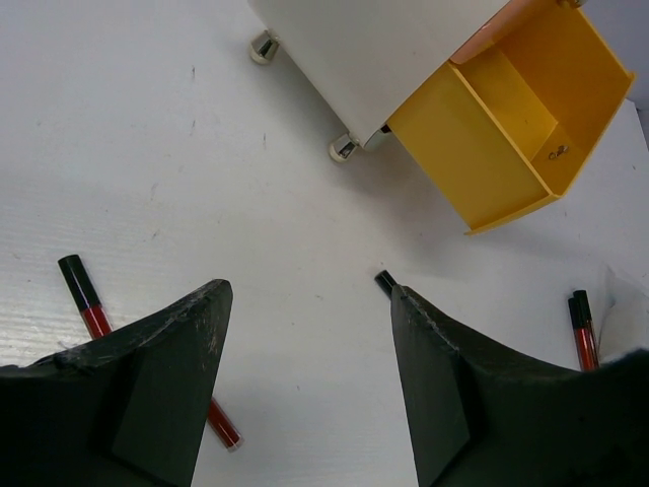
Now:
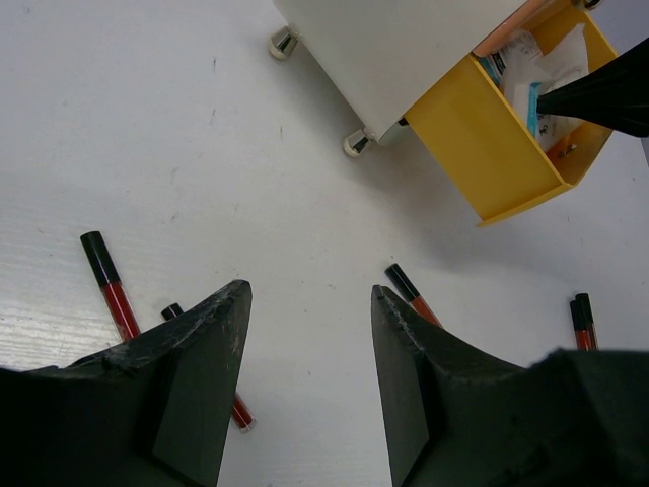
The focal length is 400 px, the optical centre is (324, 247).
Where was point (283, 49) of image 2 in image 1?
[264, 54]
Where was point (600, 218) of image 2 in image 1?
[599, 212]
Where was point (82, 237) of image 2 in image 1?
[60, 262]
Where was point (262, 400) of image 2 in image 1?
[249, 417]
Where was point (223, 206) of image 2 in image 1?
[206, 221]
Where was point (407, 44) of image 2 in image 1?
[385, 51]
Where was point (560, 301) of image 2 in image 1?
[557, 300]
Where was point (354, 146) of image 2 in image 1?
[340, 151]
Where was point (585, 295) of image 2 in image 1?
[583, 292]
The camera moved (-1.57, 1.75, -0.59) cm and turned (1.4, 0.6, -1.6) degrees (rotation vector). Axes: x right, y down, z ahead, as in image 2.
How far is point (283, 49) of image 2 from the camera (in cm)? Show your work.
In image 1: (264, 54)
Lens distortion: small
Corrected for the turn = (264, 54) rotated by (-1.4, -0.6, 1.6) degrees = (266, 64)
Shift in x = 266 − 283 = -17 px
Pixels from centre = 266 − 324 = -58 px
Depth = (focal length × move right − pixels from centre × move ahead) ÷ shift = (400 × (-1.57) − (-58) × (-0.59)) ÷ (-17) = (-628 − 34.22) ÷ (-17) = -662.22 ÷ (-17) = 39.0 cm
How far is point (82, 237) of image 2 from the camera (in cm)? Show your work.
In image 1: (60, 262)
Lens distortion: small
Corrected for the turn = (60, 262) rotated by (-1.4, -0.6, 1.6) degrees = (53, 264)
Shift in x = 53 − 82 = -29 px
Pixels from centre = 53 − 324 = -271 px
Depth = (focal length × move right − pixels from centre × move ahead) ÷ shift = (400 × (-1.57) − (-271) × (-0.59)) ÷ (-29) = (-628 − 159.89) ÷ (-29) = -787.89 ÷ (-29) = 27.2 cm
